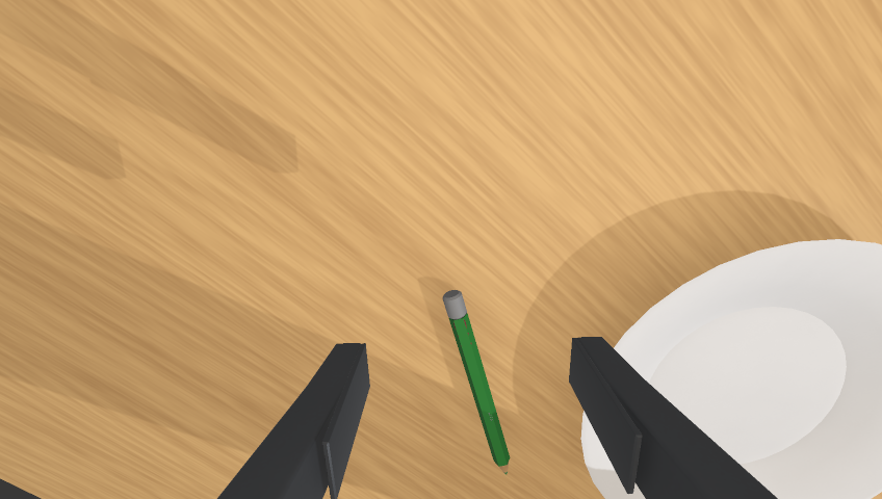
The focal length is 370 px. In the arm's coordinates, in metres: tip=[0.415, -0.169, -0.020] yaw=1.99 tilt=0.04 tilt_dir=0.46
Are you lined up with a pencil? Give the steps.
Pencil: at (476, 376)
Where the gripper would land: (458, 275)
Gap right in the image: about 0.008 m
Gap up in the image: about -0.052 m
Image right, in the arm's axes = (cos(yaw), sin(yaw)) = (cos(1.99), sin(1.99)) = (-0.407, 0.913)
Image up, in the arm's axes = (-sin(yaw), cos(yaw)) = (-0.913, -0.407)
Move = gap right * image right + gap up * image up = 0.008 * (-0.407, 0.913) + (-0.052) * (-0.913, -0.407) = (0.044, 0.028) m
Goal = tip + move = (0.415, -0.169) + (0.044, 0.028) = (0.459, -0.141) m
Distance to move = sqrt(0.044^2 + 0.028^2) = 0.052 m
Lined up (within 0.02 m)? 0.052 >= 0.02, so no
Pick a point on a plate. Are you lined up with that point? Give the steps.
Plate: at (772, 368)
Where the gripper would land: (458, 275)
Gap right in the image: about 0.157 m
Gap up in the image: about -0.056 m
Image right, in the arm's axes = (cos(yaw), sin(yaw)) = (cos(1.99), sin(1.99)) = (-0.407, 0.913)
Image up, in the arm's axes = (-sin(yaw), cos(yaw)) = (-0.913, -0.407)
Move = gap right * image right + gap up * image up = 0.157 * (-0.407, 0.913) + (-0.056) * (-0.913, -0.407) = (-0.013, 0.166) m
Goal = tip + move = (0.415, -0.169) + (-0.013, 0.166) = (0.402, -0.003) m
Distance to move = sqrt((-0.013)^2 + 0.166^2) = 0.167 m
Lined up (within 0.02 m)? 0.167 >= 0.02, so no
